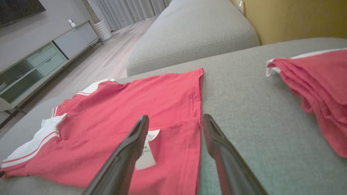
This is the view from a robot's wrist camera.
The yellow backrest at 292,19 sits 33.2 centimeters from the camera.
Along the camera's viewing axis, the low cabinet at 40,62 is 171.0 centimeters out.
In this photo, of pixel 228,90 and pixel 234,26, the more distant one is pixel 234,26.
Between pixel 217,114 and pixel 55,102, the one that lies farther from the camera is pixel 55,102.
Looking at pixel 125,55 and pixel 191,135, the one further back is pixel 125,55.
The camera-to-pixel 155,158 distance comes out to 16.9 centimeters.
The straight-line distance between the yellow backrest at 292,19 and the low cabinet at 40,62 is 254.0 centimeters.
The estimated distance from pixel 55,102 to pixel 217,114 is 55.3 centimeters.
